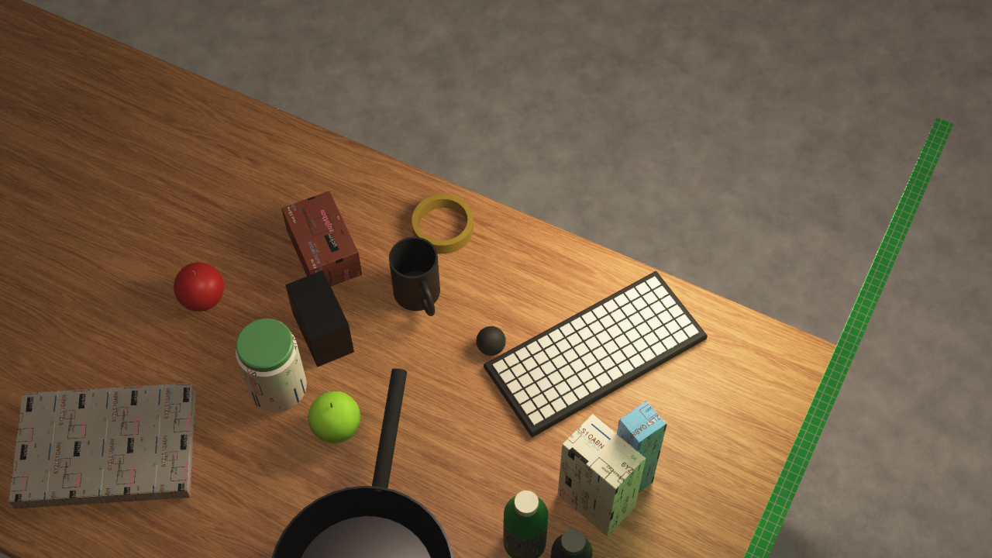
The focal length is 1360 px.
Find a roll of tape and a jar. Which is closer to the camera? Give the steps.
Roll of tape: at (449, 204), depth ≈ 210.0 cm
Jar: at (270, 365), depth ≈ 181.6 cm
Depths: 181.6 < 210.0
Closer to the camera: jar
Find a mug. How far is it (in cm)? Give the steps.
Position in the image: (415, 263)
Edges: (411, 237), (417, 310)
Size in pixels = √((417 - 411)² + (310 - 237)²) = 73 px
True size ≈ 10.9 cm
Distance = focal length × true size / size in pixels = 1360 × 10.9 / 73 = 203.1 cm
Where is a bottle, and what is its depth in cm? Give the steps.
Position in the image: (525, 525)
Edges: (504, 524), (547, 524)
Size in pixels = 547 - 504 = 43 px
True size ≈ 5.5 cm
Distance = focal length × true size / size in pixels = 1360 × 5.5 / 43 = 174.0 cm
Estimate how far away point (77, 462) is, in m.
1.86
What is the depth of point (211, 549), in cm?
182.4
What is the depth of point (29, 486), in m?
1.84
